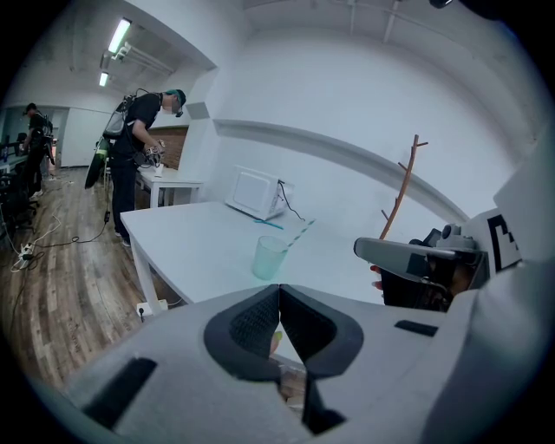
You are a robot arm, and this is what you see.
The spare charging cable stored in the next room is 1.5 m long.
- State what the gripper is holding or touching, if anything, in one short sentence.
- The gripper isn't holding anything.
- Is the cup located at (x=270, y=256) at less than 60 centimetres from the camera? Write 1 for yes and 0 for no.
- 1
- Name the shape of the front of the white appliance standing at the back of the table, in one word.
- Rectangular
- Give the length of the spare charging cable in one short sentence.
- The spare charging cable is 1.5 m long.
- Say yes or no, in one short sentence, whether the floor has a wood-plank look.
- Yes, the floor has a wood-plank look.
